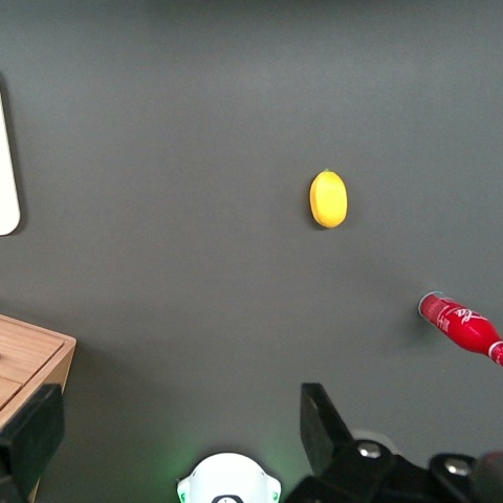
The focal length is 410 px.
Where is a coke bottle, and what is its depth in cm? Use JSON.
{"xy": [466, 327], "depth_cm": 53.7}
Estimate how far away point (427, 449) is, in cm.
71.0
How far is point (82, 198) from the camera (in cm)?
63.7
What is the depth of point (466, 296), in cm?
65.3
